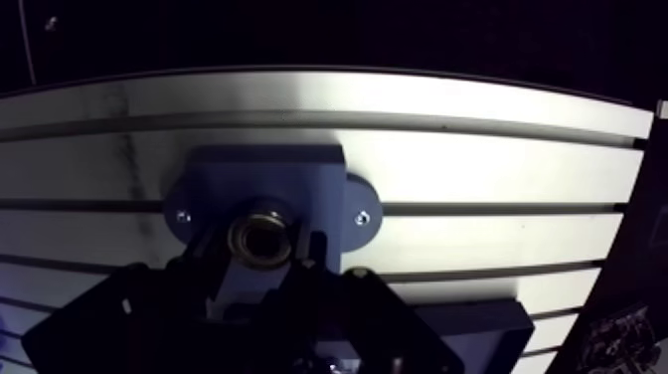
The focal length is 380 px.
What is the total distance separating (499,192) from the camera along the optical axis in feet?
0.682

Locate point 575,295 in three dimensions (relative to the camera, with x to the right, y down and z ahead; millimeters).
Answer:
(199, 80, 256)

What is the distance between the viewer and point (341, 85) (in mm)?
177

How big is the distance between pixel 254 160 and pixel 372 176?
64 mm

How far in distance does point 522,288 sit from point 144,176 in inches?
10.24

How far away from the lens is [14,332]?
10.22 inches

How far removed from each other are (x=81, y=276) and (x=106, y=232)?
0.176 ft

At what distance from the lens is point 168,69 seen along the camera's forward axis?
172 mm

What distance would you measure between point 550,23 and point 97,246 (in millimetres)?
305

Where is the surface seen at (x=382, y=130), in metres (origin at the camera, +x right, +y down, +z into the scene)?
(0.026, -0.033, 0.189)

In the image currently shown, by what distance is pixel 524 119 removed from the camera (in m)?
0.188

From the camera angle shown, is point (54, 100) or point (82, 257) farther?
point (82, 257)

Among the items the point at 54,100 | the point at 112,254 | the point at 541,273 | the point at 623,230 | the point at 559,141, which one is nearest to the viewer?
the point at 54,100

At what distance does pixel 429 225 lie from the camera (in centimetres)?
21.6

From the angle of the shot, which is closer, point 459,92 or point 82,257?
point 459,92

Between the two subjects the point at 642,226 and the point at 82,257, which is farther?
the point at 642,226

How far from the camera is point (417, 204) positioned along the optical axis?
21.6cm

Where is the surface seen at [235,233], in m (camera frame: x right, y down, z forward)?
(-0.044, 0.017, 0.174)

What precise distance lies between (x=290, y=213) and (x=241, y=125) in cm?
5.2

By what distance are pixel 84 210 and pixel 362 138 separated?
0.573 feet

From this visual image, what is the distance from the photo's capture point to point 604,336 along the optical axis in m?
1.607

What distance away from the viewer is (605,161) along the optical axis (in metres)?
0.201

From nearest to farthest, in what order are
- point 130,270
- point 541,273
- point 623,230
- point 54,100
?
point 130,270, point 54,100, point 541,273, point 623,230
